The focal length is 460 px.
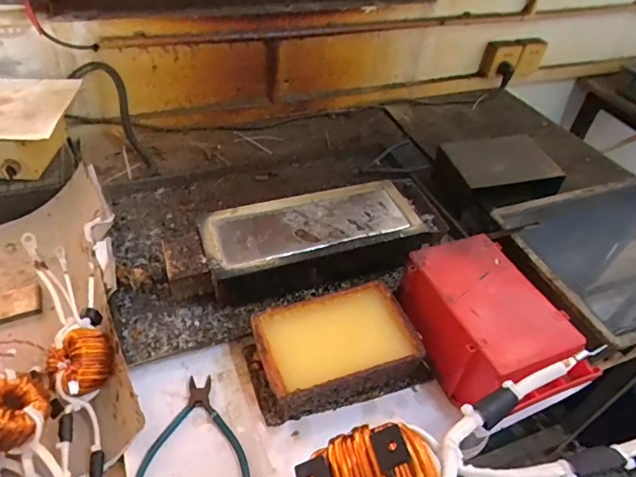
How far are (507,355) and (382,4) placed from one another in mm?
926

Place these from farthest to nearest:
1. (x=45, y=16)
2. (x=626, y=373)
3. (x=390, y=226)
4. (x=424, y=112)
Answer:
(x=424, y=112), (x=626, y=373), (x=45, y=16), (x=390, y=226)

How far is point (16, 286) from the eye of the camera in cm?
72.0

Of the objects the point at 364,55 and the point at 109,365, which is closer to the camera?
the point at 109,365

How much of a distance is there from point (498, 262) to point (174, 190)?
595 mm

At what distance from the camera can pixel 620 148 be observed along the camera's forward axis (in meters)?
1.463

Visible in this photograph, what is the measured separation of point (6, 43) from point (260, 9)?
1.621ft

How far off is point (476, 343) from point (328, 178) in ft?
1.700

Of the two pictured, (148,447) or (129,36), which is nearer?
(148,447)

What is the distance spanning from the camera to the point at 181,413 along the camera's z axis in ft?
1.880

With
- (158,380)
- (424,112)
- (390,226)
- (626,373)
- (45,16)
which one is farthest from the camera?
(424,112)

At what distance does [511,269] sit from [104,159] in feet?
2.650

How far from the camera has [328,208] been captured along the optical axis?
75.3 cm

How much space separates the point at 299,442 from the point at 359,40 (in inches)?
37.17

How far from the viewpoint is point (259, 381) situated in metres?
0.605

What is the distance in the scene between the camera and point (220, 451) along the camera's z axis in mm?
545

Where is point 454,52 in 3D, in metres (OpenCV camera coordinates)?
(0.393, -0.536, 1.323)

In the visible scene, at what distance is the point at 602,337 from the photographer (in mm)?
639

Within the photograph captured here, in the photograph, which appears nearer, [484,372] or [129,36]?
[484,372]

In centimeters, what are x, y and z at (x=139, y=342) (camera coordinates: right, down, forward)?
(-24.9, 14.5, 64.2)

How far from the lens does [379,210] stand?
0.765 metres

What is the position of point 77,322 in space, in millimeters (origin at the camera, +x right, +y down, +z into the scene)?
(-311, 108, 595)

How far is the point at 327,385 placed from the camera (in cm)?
55.1
